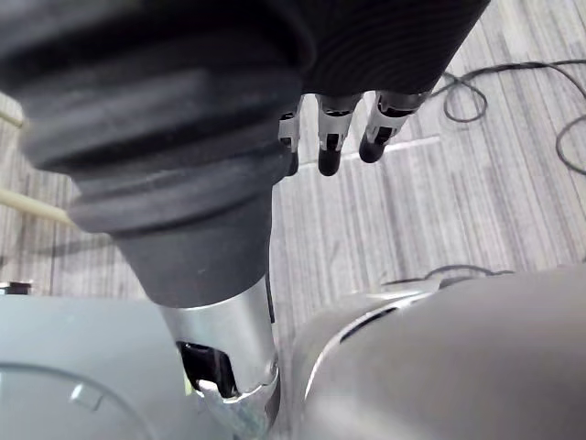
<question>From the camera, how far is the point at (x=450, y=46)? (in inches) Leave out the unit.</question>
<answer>2.7</answer>
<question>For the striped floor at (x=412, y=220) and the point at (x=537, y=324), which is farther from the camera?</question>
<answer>striped floor at (x=412, y=220)</answer>
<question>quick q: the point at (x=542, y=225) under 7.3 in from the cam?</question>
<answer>No.</answer>
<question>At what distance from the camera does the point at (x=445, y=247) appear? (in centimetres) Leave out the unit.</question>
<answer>49.0</answer>
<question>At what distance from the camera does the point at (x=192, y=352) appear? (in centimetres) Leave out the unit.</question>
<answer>6.5</answer>
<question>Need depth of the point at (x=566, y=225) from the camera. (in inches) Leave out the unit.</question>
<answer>17.8</answer>
